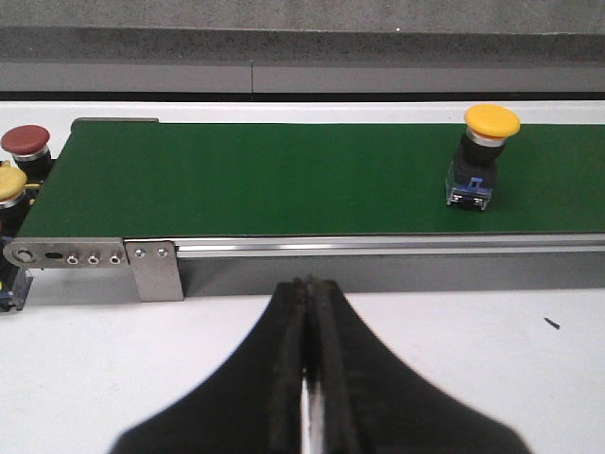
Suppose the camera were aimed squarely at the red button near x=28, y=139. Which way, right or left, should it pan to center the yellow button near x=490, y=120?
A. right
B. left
A.
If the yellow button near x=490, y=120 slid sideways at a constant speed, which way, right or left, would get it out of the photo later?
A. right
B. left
B.
